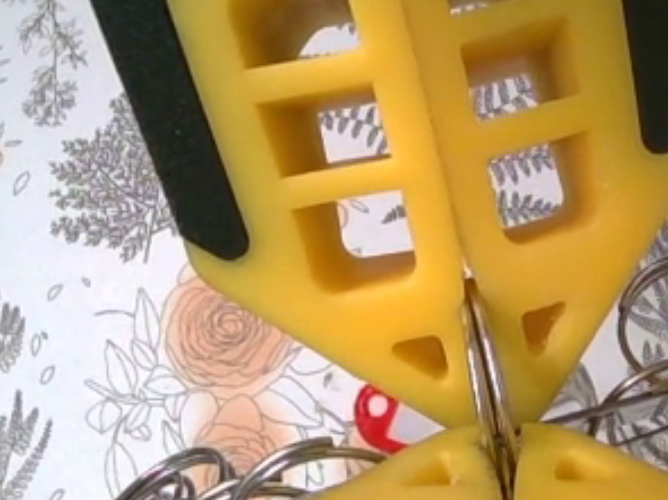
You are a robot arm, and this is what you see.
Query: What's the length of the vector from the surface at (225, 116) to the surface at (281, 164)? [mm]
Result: Just about 7 millimeters.
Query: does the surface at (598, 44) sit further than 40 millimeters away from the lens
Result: Yes.
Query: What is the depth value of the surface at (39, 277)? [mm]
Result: 293 millimeters or so.
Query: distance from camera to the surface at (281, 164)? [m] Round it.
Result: Depth: 0.09 meters.
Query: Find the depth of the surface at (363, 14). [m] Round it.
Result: The camera is 0.08 meters from the surface at (363, 14).
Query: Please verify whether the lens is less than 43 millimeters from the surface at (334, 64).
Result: No.
